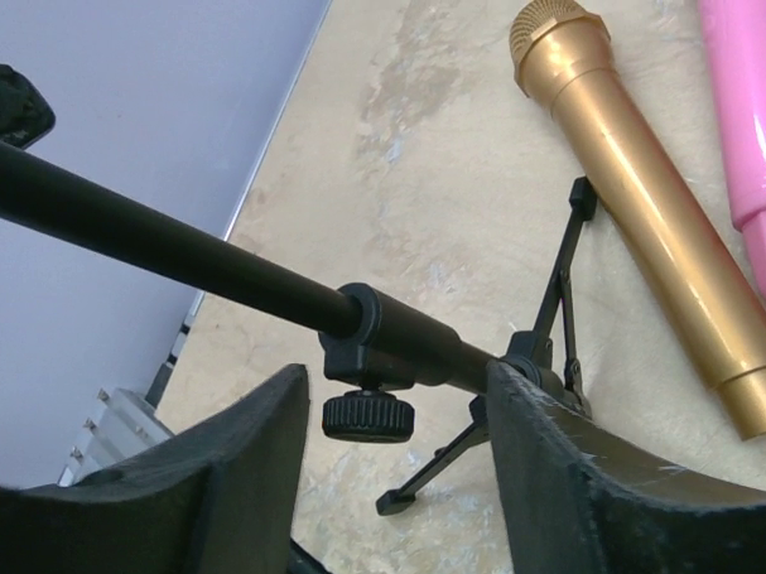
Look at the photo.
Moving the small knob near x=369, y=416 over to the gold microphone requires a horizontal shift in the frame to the right.
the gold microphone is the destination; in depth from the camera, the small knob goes farther
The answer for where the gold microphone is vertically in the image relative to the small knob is up.
